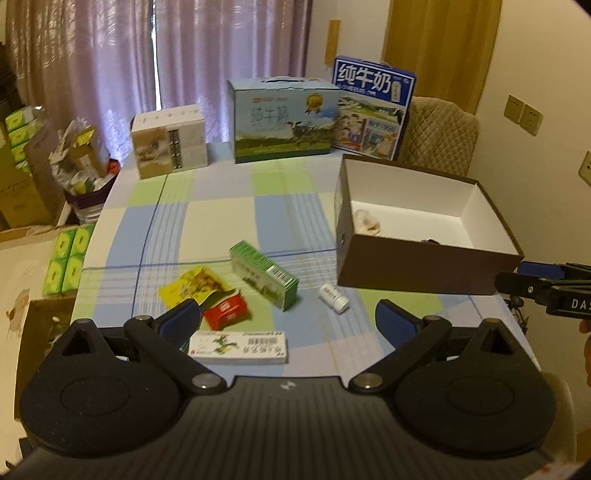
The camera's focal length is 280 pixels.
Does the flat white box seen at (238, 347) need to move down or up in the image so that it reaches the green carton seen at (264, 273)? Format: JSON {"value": "up"}
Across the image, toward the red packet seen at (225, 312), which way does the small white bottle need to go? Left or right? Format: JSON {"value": "left"}
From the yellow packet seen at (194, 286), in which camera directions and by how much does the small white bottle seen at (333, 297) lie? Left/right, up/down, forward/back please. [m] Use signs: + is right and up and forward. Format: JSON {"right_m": 0.210, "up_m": -0.015, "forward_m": 0.002}
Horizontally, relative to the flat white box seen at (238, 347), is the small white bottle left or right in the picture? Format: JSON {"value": "right"}
